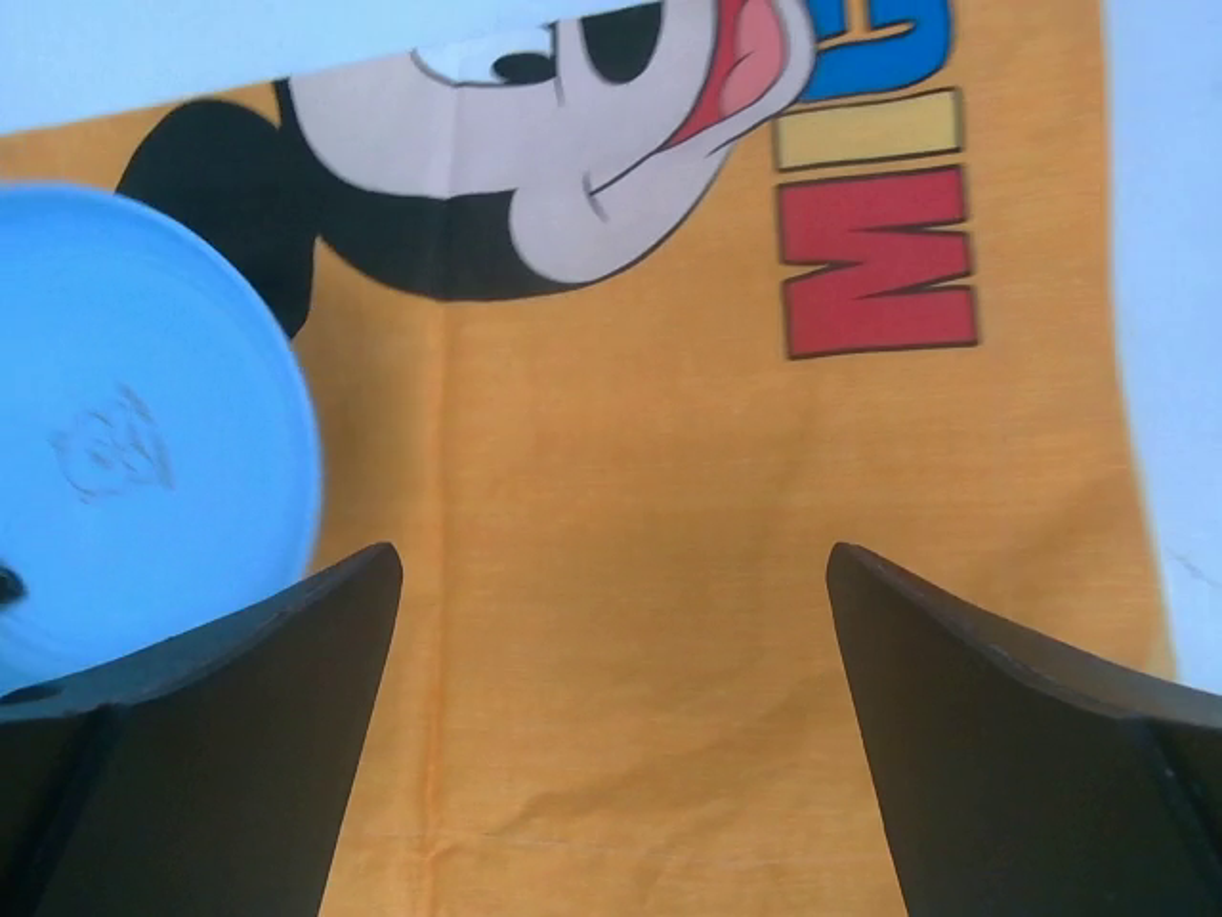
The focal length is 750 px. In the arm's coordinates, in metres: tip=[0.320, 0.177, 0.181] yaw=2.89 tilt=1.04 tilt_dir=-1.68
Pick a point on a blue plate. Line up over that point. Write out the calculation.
Blue plate: pixel (163, 457)
Where the gripper would land: (705, 564)
Offset right in the image ~ -0.192 m
Offset up in the image ~ 0.039 m
Image right, in the arm's axes = (cos(yaw), sin(yaw)) = (cos(2.89), sin(2.89)) = (-0.969, 0.249)
Image up, in the arm's axes = (-sin(yaw), cos(yaw)) = (-0.249, -0.969)
Move = offset right * image right + offset up * image up = -0.192 * (-0.969, 0.249) + 0.039 * (-0.249, -0.969) = (0.176, -0.086) m
Goal = tip + move = (0.320, 0.177) + (0.176, -0.086) = (0.496, 0.091) m
Length of the move = sqrt(0.176**2 + (-0.086)**2) = 0.196 m
Lined up to begin with (within 0.02 m)? 0.196 >= 0.02, so no
